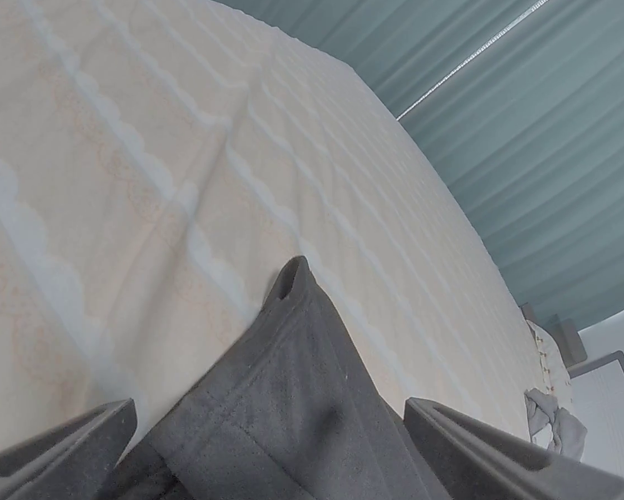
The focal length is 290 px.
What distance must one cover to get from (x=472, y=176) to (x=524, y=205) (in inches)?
12.60

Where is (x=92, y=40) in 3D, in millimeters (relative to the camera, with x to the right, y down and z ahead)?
(-166, -172, 158)

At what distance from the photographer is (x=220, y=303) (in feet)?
0.450

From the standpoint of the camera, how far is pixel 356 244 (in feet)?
0.901

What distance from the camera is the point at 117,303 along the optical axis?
0.320ft

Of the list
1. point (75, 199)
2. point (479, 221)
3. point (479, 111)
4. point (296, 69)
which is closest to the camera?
point (75, 199)

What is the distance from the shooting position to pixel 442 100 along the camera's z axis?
1.264 m

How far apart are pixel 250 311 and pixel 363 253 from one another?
154 millimetres

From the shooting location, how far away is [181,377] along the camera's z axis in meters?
0.104

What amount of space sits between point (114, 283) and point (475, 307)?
0.577m

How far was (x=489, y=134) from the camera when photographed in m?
1.249

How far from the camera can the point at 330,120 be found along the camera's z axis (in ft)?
1.424

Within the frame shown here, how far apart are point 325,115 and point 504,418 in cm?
56.0

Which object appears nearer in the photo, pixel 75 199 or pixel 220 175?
pixel 75 199

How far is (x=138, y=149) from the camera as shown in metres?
0.143

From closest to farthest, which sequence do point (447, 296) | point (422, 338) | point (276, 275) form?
point (276, 275) < point (422, 338) < point (447, 296)

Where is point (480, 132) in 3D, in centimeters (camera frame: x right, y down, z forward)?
(82.0, -56.4, 126.0)

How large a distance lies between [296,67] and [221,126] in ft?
1.265

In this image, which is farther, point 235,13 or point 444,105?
point 444,105

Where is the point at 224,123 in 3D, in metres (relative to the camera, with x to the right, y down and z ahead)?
(-0.066, -0.100, 0.210)

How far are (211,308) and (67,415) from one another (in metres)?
0.079

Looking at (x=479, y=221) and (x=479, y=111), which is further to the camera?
(x=479, y=221)

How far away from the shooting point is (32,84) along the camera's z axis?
0.105 meters
